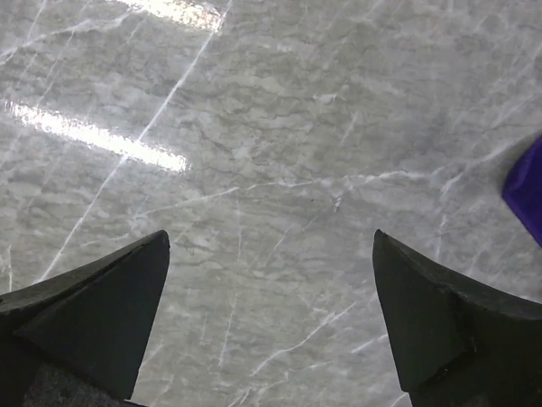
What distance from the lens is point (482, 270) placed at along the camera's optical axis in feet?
1.008

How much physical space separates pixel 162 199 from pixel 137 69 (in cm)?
10.3

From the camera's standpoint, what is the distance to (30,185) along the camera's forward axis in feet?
0.982

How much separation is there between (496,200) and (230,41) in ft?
0.806

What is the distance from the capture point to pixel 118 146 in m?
0.284

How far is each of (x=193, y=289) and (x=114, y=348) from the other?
0.743 feet

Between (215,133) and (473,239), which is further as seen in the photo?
(473,239)

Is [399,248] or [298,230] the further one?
[298,230]

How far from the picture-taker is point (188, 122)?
0.903ft

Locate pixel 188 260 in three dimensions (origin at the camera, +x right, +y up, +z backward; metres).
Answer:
(-0.072, -0.050, -0.317)

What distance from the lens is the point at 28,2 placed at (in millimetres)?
251

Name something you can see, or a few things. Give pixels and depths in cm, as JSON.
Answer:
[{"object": "purple towel", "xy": [540, 197], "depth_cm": 27.9}]

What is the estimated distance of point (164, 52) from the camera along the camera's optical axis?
0.258 m

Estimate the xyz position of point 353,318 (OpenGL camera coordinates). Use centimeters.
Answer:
(7.8, -10.7, -33.0)

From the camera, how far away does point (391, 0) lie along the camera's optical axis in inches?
9.41

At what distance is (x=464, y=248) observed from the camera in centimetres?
30.1

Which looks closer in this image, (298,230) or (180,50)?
(180,50)

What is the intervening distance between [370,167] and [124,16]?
214mm
